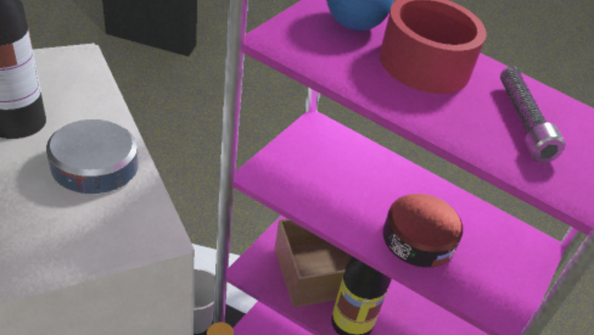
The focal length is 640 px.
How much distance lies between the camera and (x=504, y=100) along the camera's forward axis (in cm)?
60.8

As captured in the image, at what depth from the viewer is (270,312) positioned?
1.031 metres

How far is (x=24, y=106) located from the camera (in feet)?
2.355

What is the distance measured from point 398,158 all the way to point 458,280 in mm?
192

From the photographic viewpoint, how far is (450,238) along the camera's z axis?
662 millimetres

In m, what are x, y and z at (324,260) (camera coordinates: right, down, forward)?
(0.039, 0.129, 0.890)

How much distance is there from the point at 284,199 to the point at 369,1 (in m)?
0.236

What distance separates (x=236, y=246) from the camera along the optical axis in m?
1.948

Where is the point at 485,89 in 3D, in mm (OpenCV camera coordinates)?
(184, -77, 616)

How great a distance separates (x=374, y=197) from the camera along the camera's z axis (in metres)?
0.742

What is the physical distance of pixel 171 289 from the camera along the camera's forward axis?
678mm

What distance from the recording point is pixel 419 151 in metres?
2.381

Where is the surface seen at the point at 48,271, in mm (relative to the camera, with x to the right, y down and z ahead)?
(-225, 96, 619)

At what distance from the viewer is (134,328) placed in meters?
0.697
